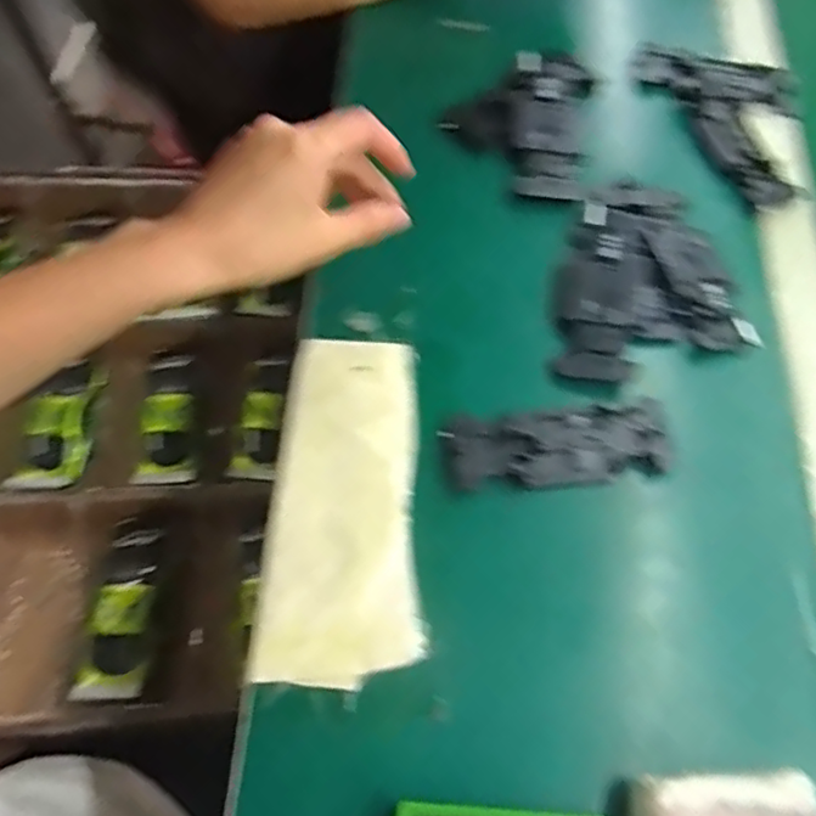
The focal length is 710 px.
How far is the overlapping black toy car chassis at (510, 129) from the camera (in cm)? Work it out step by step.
Opposite edges: (437, 126), (581, 126)
Physical span ≈ 10.1 cm
Span in the image = 581 - 437 = 144 px
Depth = focal length · physical span / span in the image = 710 · 10.1 / 144 = 49.8 cm
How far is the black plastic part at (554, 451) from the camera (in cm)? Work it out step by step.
Opposite edges: (442, 460), (670, 438)
Physical span ≈ 12.8 cm
Span in the image = √((670 - 442)² + (460 - 438)²) = 229 px
Depth = focal length · physical span / span in the image = 710 · 12.8 / 229 = 39.7 cm
